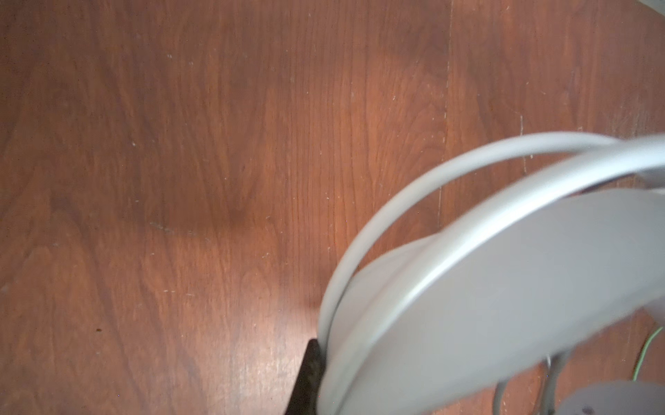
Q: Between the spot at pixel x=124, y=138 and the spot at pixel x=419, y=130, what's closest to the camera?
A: spot at pixel x=124, y=138
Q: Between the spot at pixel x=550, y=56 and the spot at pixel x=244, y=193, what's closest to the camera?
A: spot at pixel x=244, y=193
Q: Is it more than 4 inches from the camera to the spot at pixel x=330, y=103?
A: Yes
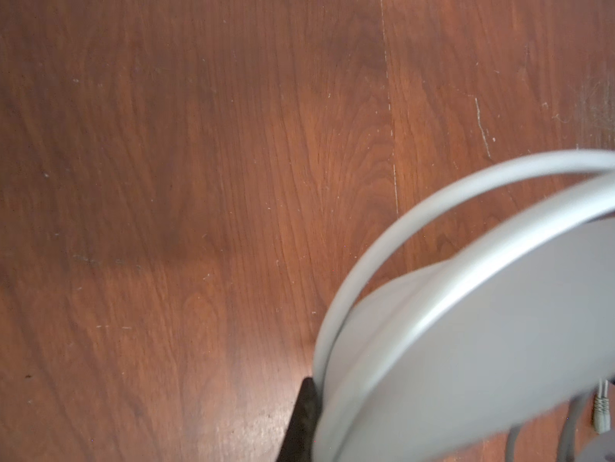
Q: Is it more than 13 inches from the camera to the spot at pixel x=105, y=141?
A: No
